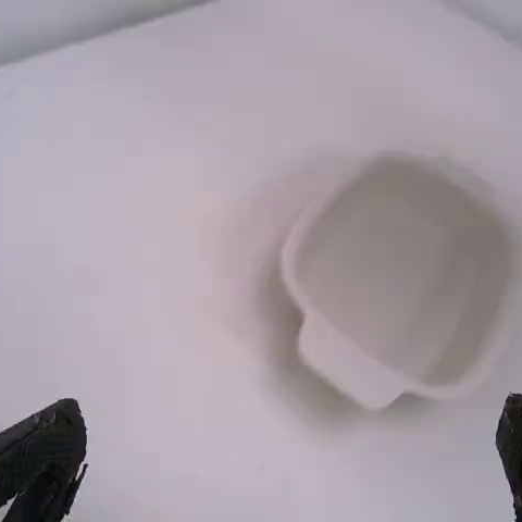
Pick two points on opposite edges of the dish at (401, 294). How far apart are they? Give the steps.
True size ~ 14.7 cm
Opposite edges: (301, 215), (495, 354)
Size in pixels = sqrt((495 - 301)**2 + (354 - 215)**2) = 239 px
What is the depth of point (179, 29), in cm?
45.6
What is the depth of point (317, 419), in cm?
24.4
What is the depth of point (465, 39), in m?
0.690
